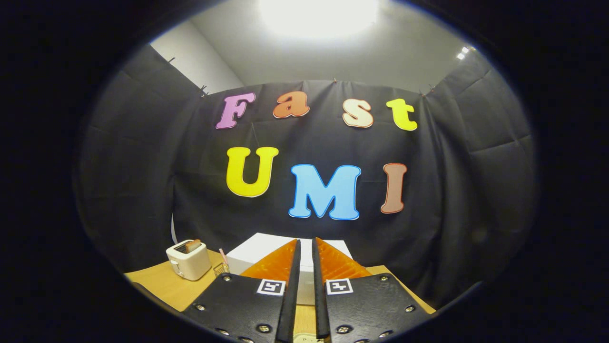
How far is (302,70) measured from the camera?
173.4cm

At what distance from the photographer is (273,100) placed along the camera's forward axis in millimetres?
881

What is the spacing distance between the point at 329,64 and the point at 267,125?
5.541 feet

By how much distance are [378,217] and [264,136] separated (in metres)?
0.796

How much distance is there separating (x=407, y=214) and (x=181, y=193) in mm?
1399

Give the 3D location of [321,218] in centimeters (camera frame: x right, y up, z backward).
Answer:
(6.3, -22.7, -73.7)

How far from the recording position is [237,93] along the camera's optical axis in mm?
926

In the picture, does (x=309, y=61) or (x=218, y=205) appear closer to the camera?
(x=218, y=205)

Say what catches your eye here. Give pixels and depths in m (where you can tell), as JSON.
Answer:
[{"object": "small wire holder", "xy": [219, 269]}, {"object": "small cream toaster", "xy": [189, 260]}, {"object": "microwave", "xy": [257, 253], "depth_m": 0.451}, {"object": "light wooden table", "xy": [161, 286]}, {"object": "bright ceiling light", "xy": [318, 16]}]

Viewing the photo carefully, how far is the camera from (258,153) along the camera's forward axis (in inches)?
31.97

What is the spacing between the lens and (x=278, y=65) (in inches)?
64.60

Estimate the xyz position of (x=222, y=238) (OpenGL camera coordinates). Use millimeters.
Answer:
(-509, -417, -762)

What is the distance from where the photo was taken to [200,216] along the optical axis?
2.540 ft

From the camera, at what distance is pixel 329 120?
81.2 cm

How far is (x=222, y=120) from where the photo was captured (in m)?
0.878

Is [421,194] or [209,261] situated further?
[421,194]

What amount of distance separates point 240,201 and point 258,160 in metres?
0.276

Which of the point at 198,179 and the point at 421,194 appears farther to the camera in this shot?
the point at 198,179
